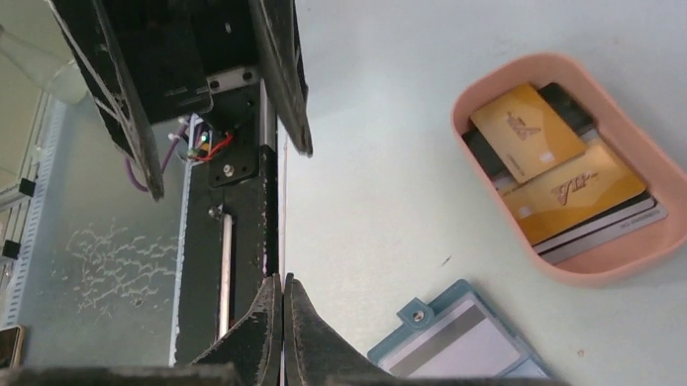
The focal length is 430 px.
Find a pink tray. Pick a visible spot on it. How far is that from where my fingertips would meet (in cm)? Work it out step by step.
Where the fingertips would meet: pixel (283, 286), depth: about 14.9 cm
Pink tray: pixel (624, 134), depth: about 30.7 cm
Ahead = object depth - fingertip depth = 30.7 - 14.9 = 15.8 cm
Right of the fingertips: about 24.6 cm
Down from the fingertips: about -9.2 cm
Straight-line distance = sqrt(ahead^2 + right^2 + down^2) = sqrt(15.8^2 + 24.6^2 + (-9.2)^2) = 30.7 cm
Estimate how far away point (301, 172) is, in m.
0.48
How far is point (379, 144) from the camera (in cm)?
44.2
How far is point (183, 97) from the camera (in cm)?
24.0
